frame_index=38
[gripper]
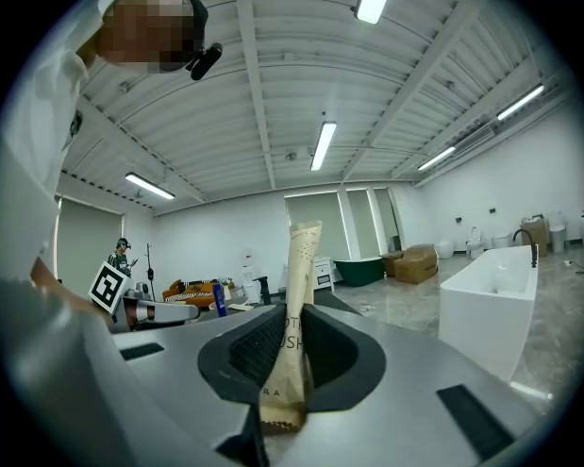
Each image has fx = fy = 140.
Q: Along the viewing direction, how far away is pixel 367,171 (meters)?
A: 3.55 m
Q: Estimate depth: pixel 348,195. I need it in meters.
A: 3.92 m
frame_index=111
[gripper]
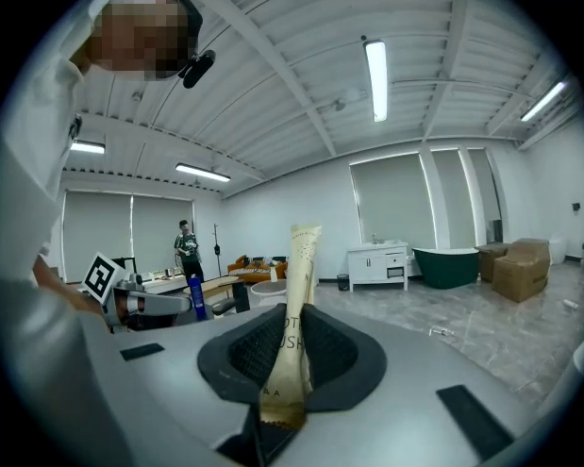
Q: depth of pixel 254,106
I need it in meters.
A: 1.53 m
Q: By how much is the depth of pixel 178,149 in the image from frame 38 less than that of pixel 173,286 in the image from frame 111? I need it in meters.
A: 1.23 m
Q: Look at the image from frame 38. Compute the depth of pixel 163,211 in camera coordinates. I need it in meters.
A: 3.32 m
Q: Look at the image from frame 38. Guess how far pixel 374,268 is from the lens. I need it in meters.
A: 2.97 m
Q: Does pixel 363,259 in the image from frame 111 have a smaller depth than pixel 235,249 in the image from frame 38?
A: yes
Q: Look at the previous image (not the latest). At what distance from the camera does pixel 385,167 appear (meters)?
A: 3.35 m
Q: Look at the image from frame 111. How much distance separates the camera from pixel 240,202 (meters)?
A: 4.26 m
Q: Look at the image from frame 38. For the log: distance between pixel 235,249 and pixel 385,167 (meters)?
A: 4.64 m
